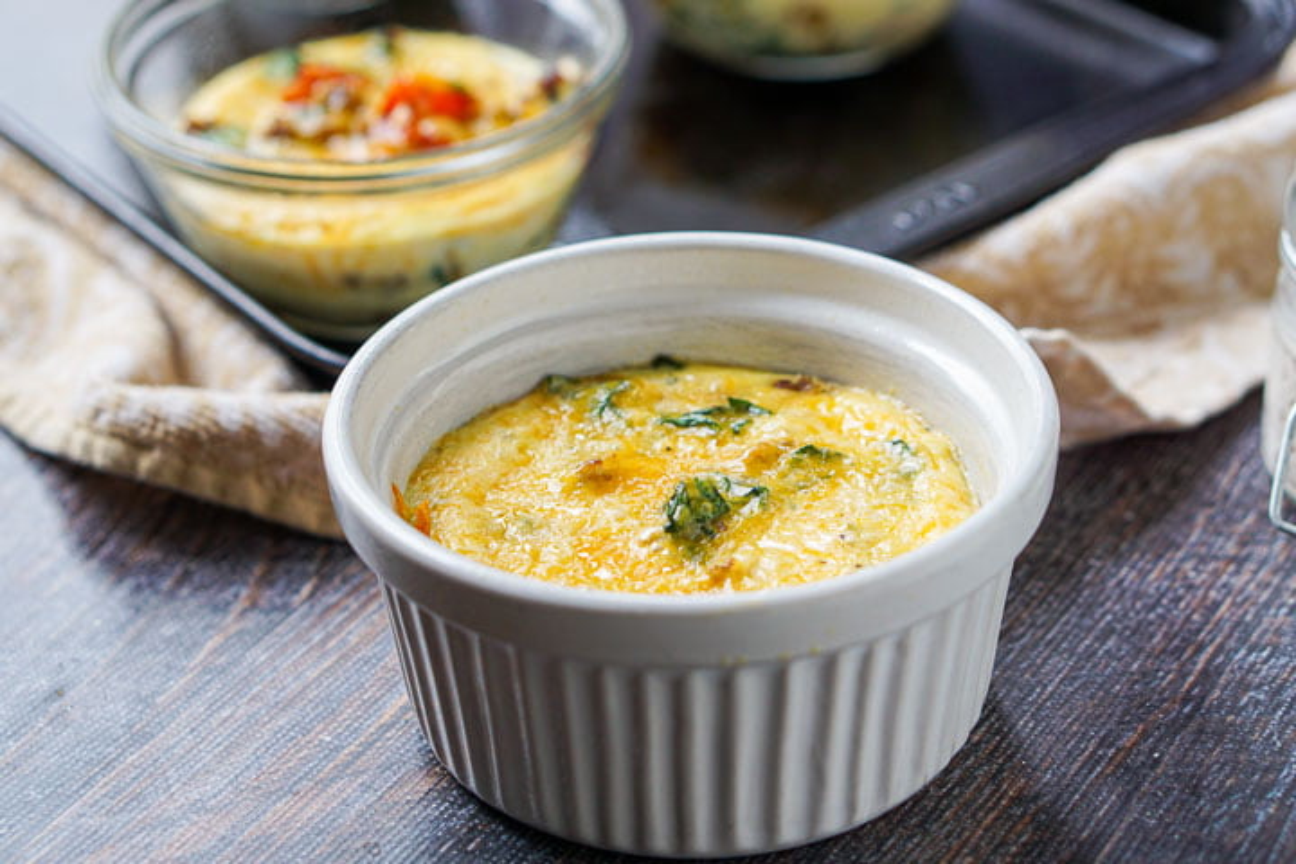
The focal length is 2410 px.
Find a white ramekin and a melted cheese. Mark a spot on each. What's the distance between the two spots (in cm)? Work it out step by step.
White ramekin: at (697, 661), depth ≈ 29.4 cm
Melted cheese: at (686, 483), depth ≈ 32.5 cm
Gap in the image plane ≈ 2.1 cm
Depth gap = 32.5 − 29.4 = 3.1 cm
Distance = √(gap in the image plane² + depth gap²) = √(2.1² + 3.1²) = 3.7 cm
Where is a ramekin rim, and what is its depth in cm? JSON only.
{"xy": [674, 603], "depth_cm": 29.0}
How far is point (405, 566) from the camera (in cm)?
30.2
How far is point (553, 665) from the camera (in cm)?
30.0
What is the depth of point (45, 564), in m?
0.389
